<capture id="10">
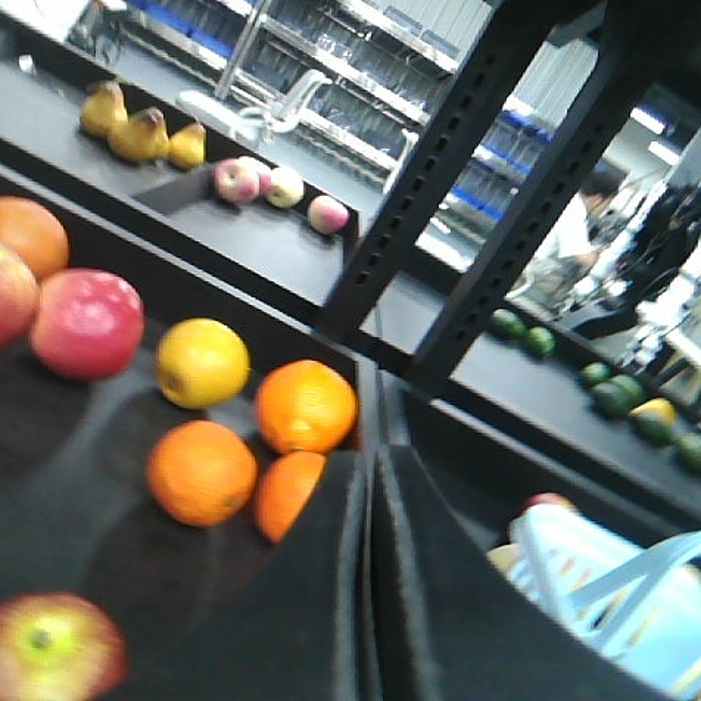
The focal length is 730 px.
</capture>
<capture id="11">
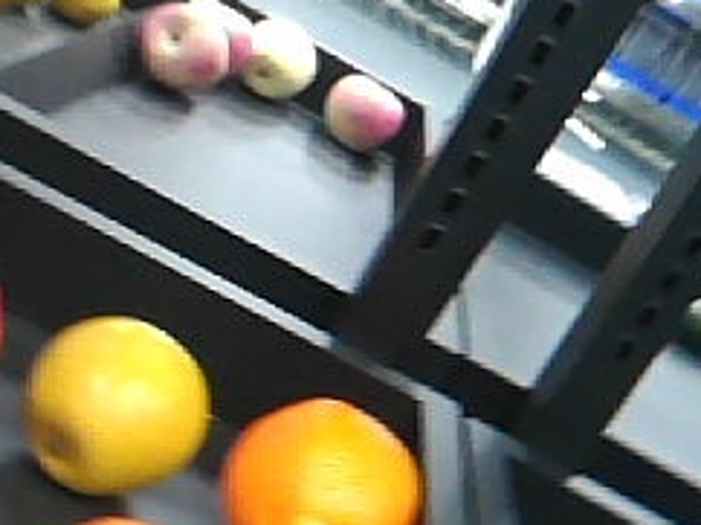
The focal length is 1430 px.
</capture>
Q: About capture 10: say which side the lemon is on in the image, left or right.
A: left
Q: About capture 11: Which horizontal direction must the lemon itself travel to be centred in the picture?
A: right
